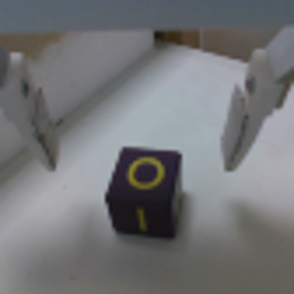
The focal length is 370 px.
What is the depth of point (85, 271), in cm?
18.7
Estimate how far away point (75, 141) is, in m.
0.247
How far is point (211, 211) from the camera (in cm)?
20.5
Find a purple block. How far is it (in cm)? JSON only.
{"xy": [145, 197], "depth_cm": 17.1}
